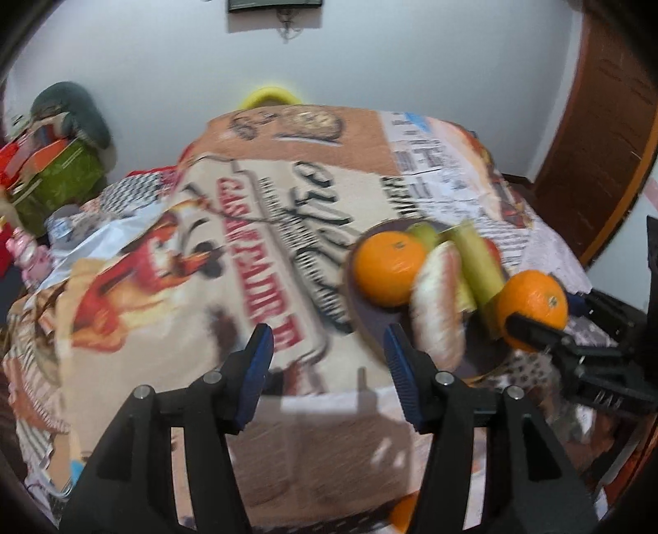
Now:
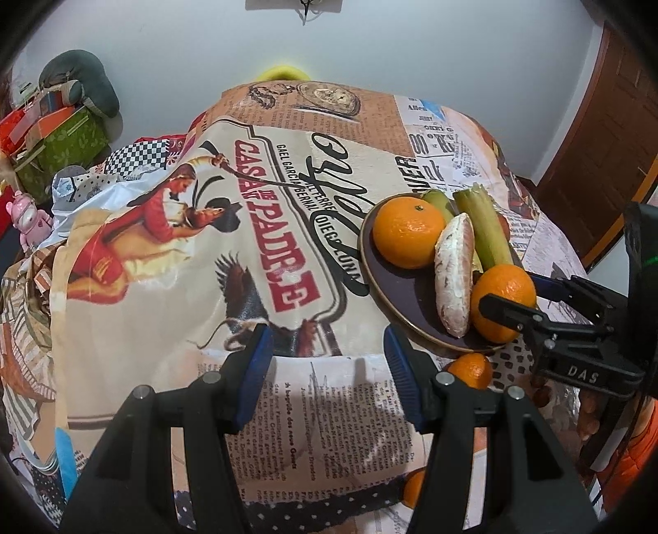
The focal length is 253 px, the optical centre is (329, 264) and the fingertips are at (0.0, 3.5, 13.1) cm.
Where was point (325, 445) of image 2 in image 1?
[315, 475]
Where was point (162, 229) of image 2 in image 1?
[150, 281]
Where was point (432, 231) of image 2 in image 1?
[412, 267]
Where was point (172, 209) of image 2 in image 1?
[159, 259]
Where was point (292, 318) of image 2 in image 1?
[278, 360]
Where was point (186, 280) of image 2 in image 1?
[178, 328]
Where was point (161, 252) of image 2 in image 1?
[152, 303]
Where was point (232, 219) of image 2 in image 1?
[217, 265]
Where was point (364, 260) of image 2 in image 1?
[349, 296]
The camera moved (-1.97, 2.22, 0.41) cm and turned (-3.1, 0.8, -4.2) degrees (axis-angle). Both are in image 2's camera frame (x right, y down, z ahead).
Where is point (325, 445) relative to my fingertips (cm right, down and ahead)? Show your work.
Same point in image 1: (315, 475)
Lens distortion: too large to triangulate
Estimated depth ≈ 13.0 cm
Right of the camera ≈ -0.3 cm
Down from the camera ≈ 11.4 cm
From the fingertips = (right, down, depth) - fingertips = (-0.3, 11.4, 13.0) - (0.0, 3.5, 13.1) = (-0.3, 7.9, -0.1) cm
Between the fingers? no
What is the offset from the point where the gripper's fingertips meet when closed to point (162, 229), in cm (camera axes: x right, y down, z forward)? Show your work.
Same point in image 1: (150, 281)
Lens distortion: too large to triangulate
Estimated depth ≈ 18.0 cm
Right of the camera ≈ -14.3 cm
Down from the camera ≈ -3.0 cm
From the fingertips = (right, down, depth) - fingertips = (-14.3, -3.0, 18.0) - (0.0, 3.5, 13.1) = (-14.3, -6.5, 4.9) cm
Between the fingers? no
